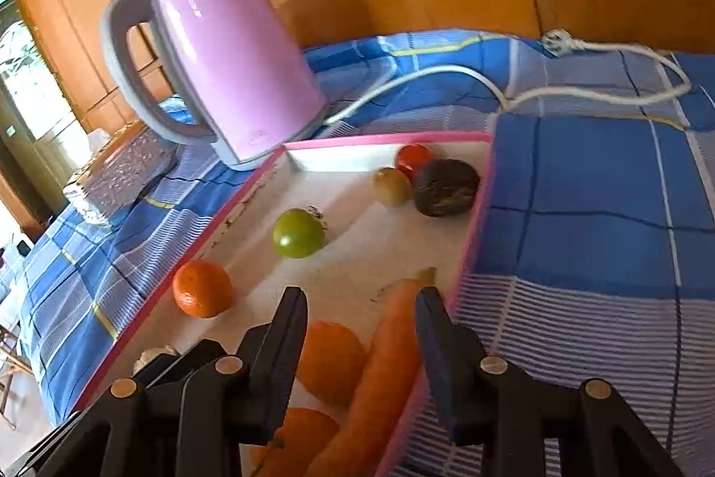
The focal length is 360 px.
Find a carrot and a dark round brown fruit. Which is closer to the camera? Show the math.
Carrot: at (353, 453), depth: about 10.1 cm
Dark round brown fruit: at (447, 184), depth: about 20.6 cm
Comparison: 10.1 < 20.6
Closer: carrot
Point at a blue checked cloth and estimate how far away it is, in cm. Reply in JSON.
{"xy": [655, 250], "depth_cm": 14.5}
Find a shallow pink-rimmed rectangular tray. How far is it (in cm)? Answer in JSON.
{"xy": [375, 244], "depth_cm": 22.2}
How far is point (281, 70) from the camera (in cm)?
33.8
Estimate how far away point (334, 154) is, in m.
0.29
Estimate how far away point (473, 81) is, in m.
0.35
